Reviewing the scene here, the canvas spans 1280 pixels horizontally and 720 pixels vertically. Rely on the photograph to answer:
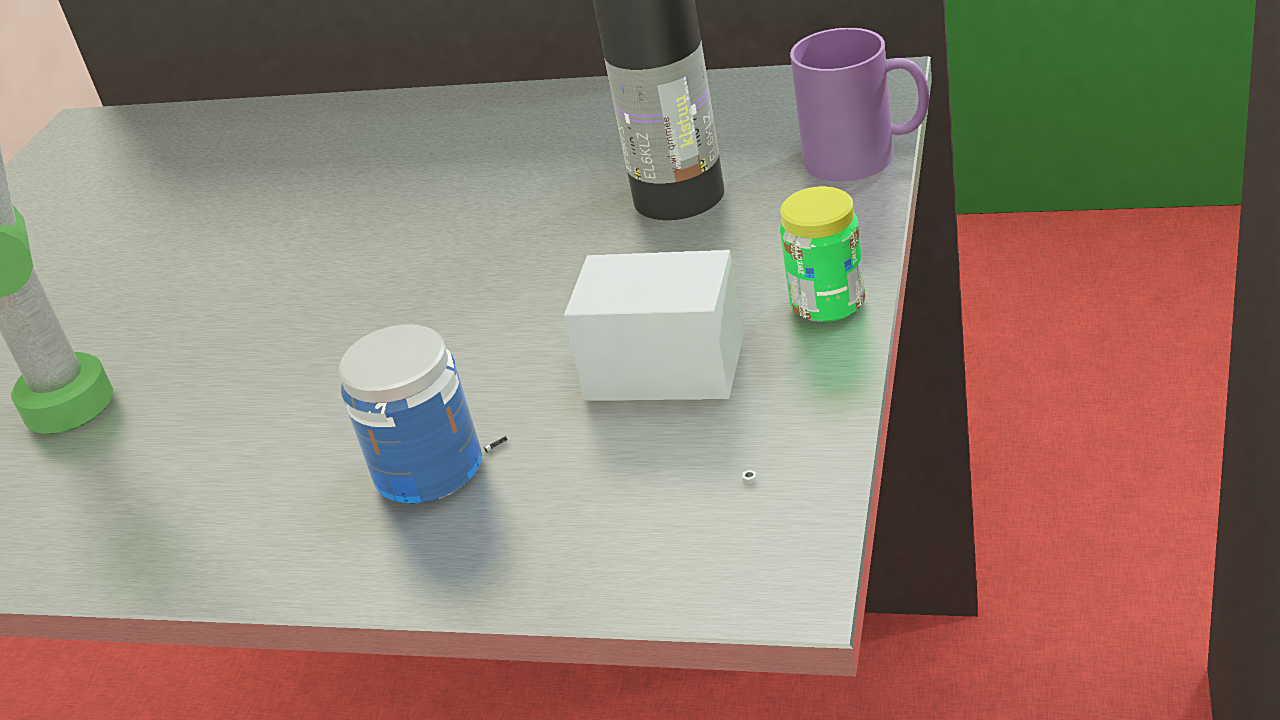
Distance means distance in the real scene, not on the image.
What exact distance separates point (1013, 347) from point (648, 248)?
4.817ft

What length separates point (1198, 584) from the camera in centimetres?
219.0

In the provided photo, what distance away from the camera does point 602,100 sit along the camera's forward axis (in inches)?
64.68

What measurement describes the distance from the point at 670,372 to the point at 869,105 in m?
0.362

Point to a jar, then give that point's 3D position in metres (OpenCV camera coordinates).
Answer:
(409, 413), at (-0.166, 0.038, 1.096)

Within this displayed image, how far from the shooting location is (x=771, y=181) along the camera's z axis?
1.445m

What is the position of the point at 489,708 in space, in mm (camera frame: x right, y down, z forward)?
(-220, 510, 2230)

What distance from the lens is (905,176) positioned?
1411 mm

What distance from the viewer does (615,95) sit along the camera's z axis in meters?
1.368

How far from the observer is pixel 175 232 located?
1.567 m

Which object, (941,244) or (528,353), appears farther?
(941,244)

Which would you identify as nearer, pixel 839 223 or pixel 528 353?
pixel 839 223

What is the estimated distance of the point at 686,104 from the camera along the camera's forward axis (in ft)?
4.447

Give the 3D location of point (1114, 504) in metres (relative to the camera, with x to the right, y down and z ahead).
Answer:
(0.731, 0.223, 2.347)

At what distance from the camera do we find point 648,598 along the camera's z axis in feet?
3.381

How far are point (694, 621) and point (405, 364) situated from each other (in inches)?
11.15

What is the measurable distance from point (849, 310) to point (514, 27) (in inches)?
28.18

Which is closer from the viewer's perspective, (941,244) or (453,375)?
(453,375)
